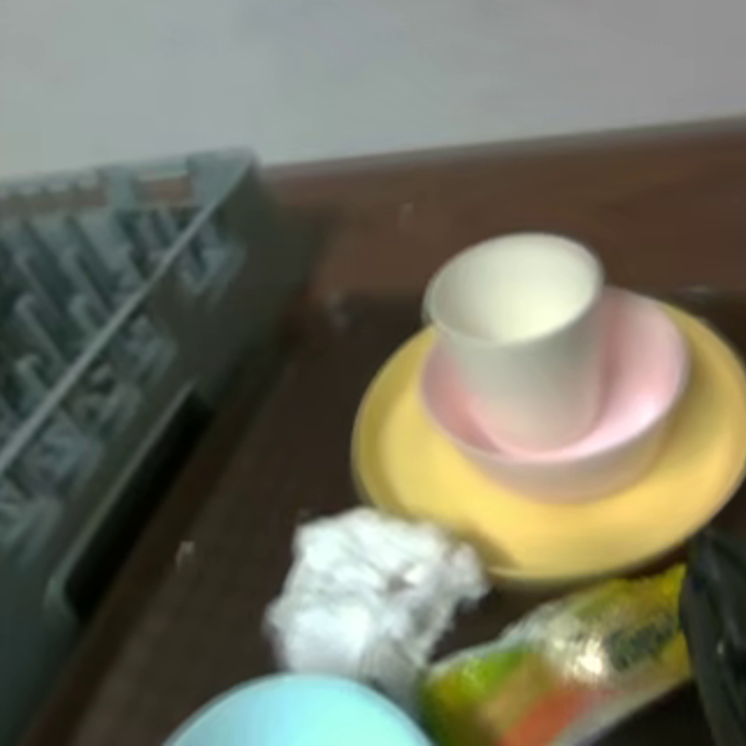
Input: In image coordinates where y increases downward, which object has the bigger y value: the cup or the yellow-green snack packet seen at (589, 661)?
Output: The yellow-green snack packet.
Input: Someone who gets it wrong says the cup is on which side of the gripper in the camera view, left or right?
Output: Left.
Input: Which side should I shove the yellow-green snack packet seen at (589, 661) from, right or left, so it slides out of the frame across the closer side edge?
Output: Left.
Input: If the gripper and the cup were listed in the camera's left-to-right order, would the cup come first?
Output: No.
